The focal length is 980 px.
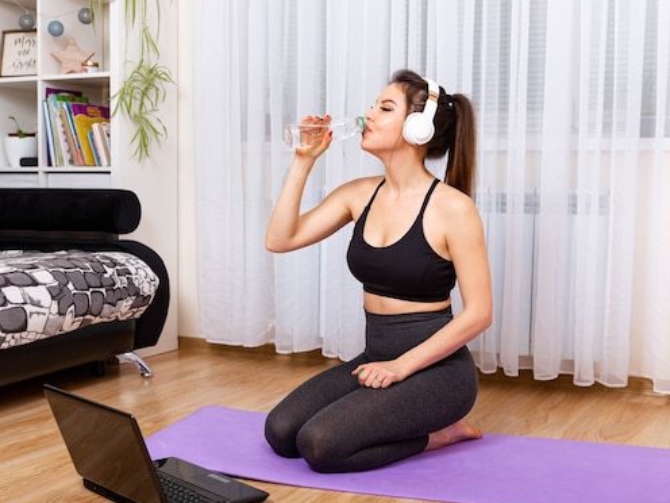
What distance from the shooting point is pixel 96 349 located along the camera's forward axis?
10.1 feet

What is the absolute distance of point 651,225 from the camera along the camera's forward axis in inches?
119

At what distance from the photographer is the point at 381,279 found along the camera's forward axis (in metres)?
2.38

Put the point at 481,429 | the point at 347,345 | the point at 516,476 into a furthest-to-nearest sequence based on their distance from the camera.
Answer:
1. the point at 347,345
2. the point at 481,429
3. the point at 516,476

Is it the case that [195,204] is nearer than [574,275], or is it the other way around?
[574,275]

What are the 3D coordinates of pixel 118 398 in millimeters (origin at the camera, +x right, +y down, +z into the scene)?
(-658, 445, 2961)

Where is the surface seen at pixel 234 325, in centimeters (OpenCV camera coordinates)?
(-38, 27, 365)

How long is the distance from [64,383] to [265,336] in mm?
787

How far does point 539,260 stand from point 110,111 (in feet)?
5.73

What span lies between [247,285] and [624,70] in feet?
4.91

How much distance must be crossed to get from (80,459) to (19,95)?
7.52 ft

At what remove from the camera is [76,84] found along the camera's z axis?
3.78m

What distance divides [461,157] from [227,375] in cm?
133

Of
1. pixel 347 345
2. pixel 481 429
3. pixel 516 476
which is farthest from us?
pixel 347 345

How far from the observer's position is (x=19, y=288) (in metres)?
2.70

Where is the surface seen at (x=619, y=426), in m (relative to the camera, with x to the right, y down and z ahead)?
(0.78, 0.48, 2.74)

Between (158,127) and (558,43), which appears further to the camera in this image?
(158,127)

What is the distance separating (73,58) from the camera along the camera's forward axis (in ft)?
12.1

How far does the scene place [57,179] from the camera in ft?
12.0

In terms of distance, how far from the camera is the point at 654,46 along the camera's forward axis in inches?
118

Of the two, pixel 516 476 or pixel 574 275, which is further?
pixel 574 275

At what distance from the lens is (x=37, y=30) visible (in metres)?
3.63

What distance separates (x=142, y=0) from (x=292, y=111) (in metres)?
0.69
